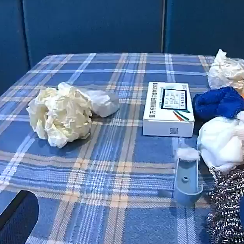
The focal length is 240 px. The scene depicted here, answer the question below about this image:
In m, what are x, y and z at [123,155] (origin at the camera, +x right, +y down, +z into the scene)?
(0.001, 0.030, 0.215)

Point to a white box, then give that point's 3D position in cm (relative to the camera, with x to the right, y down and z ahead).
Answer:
(168,109), at (4.8, -1.3, 24.5)

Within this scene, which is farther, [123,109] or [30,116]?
[123,109]

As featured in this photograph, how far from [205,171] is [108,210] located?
8.6cm

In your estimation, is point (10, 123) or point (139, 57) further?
point (139, 57)

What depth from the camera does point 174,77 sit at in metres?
0.369

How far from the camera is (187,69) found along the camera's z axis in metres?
0.400

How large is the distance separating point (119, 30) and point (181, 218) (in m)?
0.565

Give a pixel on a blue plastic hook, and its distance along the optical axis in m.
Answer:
(187, 183), 0.176 m

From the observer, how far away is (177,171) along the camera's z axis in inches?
7.23

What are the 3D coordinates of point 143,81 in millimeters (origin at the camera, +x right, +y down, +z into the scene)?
(31, -61, 354)

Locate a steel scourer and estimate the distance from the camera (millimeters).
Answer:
(228, 214), 121 millimeters

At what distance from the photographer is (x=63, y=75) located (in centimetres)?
39.0

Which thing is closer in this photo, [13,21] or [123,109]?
[123,109]

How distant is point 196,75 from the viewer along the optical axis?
37.4cm

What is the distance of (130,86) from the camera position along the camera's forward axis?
34.0 centimetres

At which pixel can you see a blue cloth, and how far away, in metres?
[216,102], 0.213 metres

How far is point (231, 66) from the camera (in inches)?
10.59

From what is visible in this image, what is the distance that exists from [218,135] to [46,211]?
0.146m

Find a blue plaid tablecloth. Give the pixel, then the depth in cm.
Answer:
(107, 226), 15.3 cm

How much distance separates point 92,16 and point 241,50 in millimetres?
530

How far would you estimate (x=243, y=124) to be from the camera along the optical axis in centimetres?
18.2
